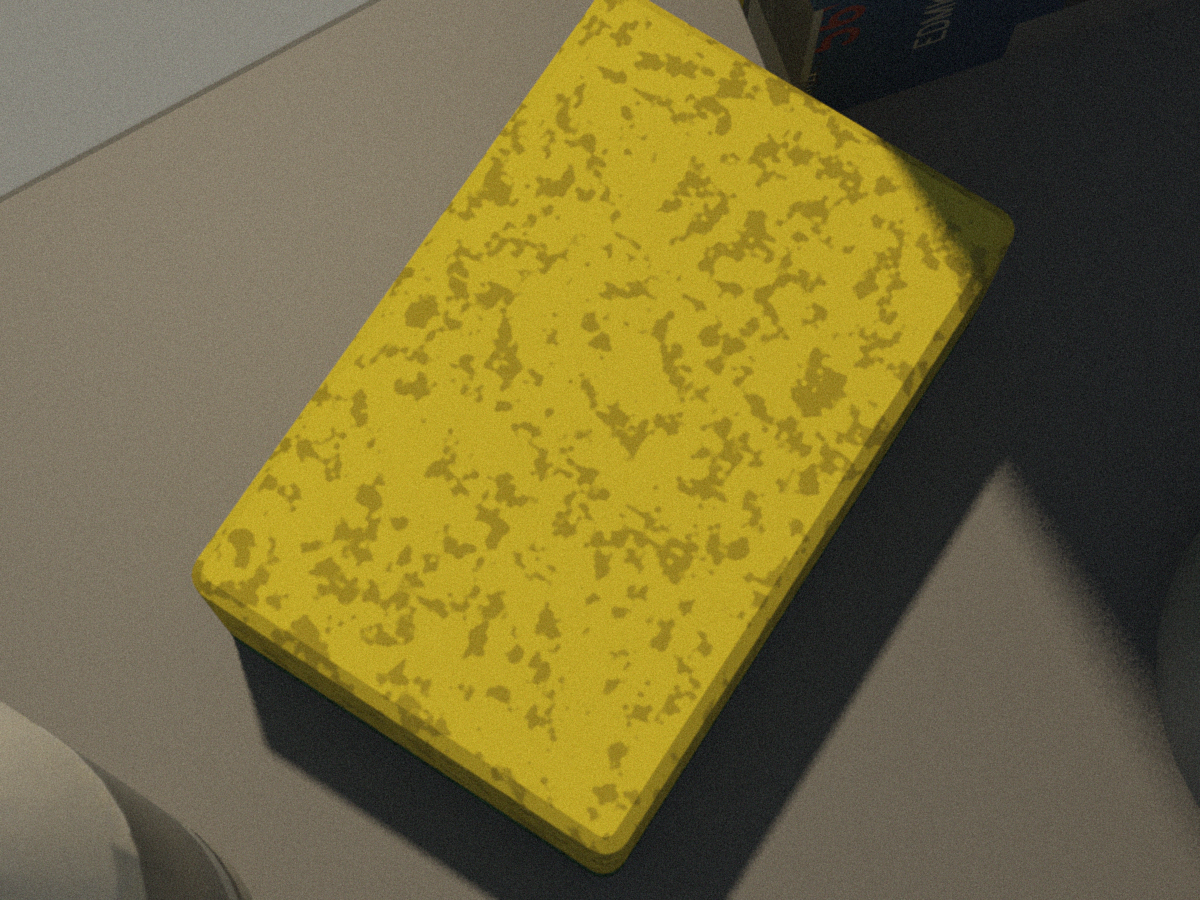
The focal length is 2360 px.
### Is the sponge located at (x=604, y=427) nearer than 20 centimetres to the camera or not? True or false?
False.

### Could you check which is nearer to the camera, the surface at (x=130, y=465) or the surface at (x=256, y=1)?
The surface at (x=130, y=465).

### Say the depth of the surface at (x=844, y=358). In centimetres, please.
Approx. 33.5 centimetres.

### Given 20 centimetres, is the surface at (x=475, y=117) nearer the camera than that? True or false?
False.

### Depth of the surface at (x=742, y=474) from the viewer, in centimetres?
Approx. 33.1 centimetres.

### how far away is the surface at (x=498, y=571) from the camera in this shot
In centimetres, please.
Approx. 32.7 centimetres.

